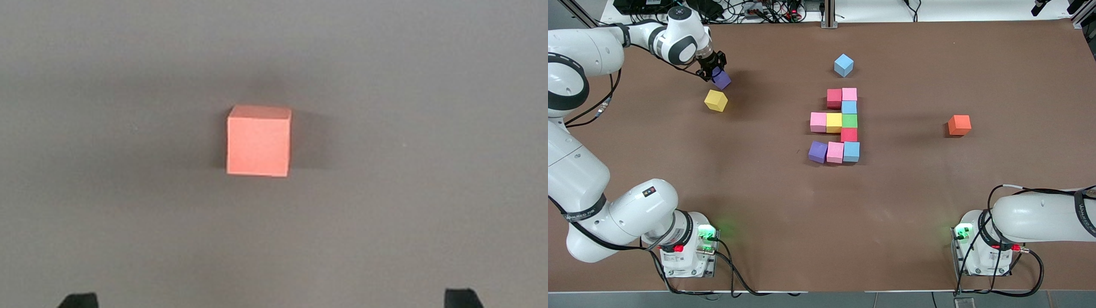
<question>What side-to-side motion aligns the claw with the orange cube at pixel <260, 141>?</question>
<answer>left by 37 millimetres</answer>
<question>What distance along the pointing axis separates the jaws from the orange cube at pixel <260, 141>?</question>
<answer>approximately 424 millimetres</answer>
